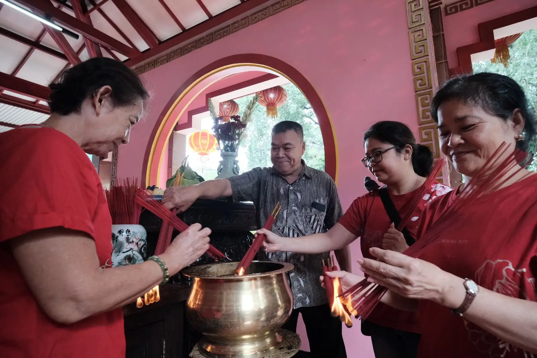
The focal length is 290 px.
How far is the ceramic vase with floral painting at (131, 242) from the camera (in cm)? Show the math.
Edge pixels: (129, 224), (129, 265)
Physical span ≈ 15.2 cm
Apparent span = 265 - 224 = 41 px
Distance from the camera = focal length * physical span / apparent span = 290 * 15.2 / 41 = 107.5 cm
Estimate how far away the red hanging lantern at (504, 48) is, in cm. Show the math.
Edge pixels: (520, 32), (505, 67)
Physical span ≈ 33.5 cm
Apparent span = sqrt((520 - 505)^2 + (67 - 32)^2) = 38 px
Distance from the camera = focal length * physical span / apparent span = 290 * 33.5 / 38 = 255.7 cm
